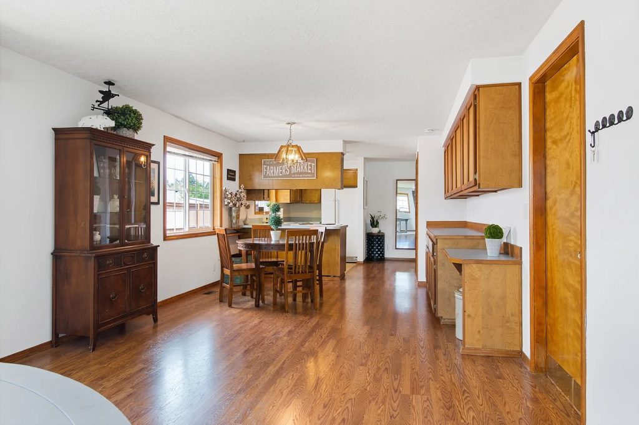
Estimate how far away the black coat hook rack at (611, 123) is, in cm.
179.8
